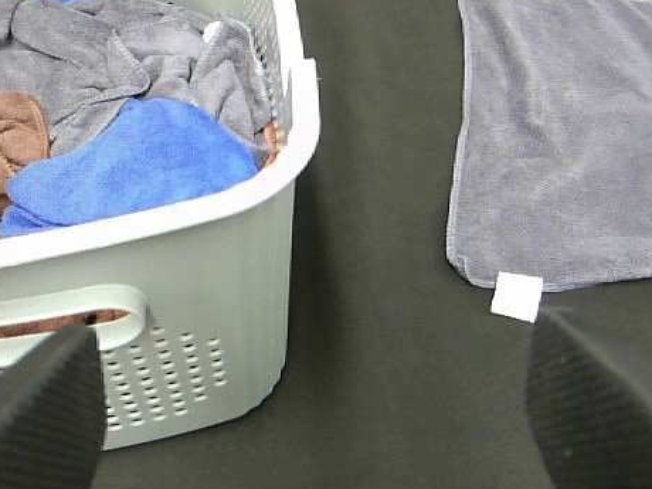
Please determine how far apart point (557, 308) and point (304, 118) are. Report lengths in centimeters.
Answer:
24.9 cm.
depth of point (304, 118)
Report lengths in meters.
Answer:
0.247 m.
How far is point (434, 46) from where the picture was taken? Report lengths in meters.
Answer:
0.578 m.
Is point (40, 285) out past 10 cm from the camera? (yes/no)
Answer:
Yes.
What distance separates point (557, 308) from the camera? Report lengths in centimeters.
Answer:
43.0 cm.
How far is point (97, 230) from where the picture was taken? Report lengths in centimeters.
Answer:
21.3 cm.
